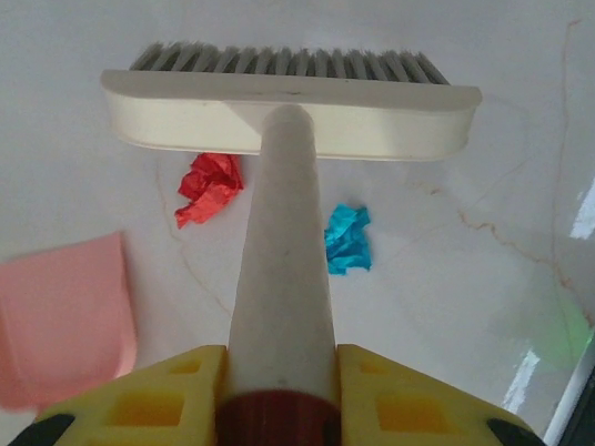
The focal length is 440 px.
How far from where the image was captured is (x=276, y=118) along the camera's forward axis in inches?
5.95

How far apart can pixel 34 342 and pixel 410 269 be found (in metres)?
0.344

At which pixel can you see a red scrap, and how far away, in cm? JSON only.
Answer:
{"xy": [209, 189], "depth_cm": 29.6}

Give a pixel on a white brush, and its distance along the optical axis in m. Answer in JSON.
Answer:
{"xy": [292, 113], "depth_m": 0.152}

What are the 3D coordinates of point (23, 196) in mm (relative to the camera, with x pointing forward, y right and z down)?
(374, -244, -23)

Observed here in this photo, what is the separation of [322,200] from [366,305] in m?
0.079

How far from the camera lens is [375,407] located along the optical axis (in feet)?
0.233

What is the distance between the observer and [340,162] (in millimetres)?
297

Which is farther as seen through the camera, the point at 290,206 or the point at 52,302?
the point at 52,302

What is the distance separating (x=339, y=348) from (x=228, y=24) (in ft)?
0.906

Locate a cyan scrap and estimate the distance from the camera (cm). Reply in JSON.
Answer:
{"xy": [346, 237], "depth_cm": 28.8}

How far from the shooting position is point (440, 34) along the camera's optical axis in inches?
10.62

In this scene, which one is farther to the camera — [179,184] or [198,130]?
[179,184]

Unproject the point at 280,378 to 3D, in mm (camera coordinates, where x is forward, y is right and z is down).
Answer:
(77, -3, 27)

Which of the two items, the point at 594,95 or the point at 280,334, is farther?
the point at 594,95

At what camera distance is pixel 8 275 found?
39.1 centimetres

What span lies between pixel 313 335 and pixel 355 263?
0.208 metres

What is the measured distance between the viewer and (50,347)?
1.275 feet

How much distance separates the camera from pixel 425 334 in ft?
0.981

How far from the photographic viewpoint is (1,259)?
0.391 m
